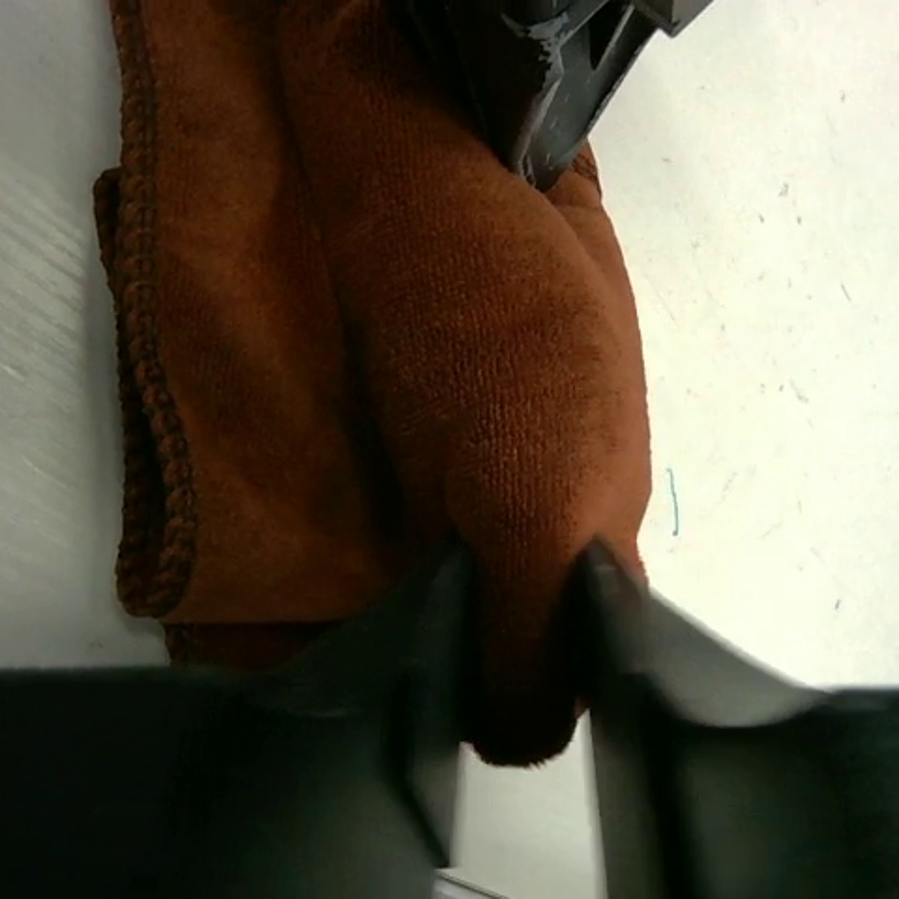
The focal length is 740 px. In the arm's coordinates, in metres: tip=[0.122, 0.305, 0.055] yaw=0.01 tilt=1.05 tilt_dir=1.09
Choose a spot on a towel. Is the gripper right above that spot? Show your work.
Towel: pixel (459, 375)
Where the gripper would land: (406, 530)
Gap right in the image ≈ -0.023 m, ignoring height (the point only appears right of the landing spot because of the viewpoint)
Gap up in the image ≈ 0.032 m
Image right, in the arm's axes = (cos(yaw), sin(yaw)) = (cos(0.01), sin(0.01)) = (1.000, 0.010)
Image up, in the arm's axes = (-sin(yaw), cos(yaw)) = (-0.010, 1.000)
Move = gap right × image right + gap up × image up = -0.023 × (1.000, 0.010) + 0.032 × (-0.010, 1.000) = (-0.023, 0.032) m
Target = tip + move = (0.122, 0.305) + (-0.023, 0.032) = (0.099, 0.337) m
Distance to move = √((-0.023)² + 0.032²) = 0.039 m
Lined up (within 0.02 m)? 0.039 ≥ 0.02, so no
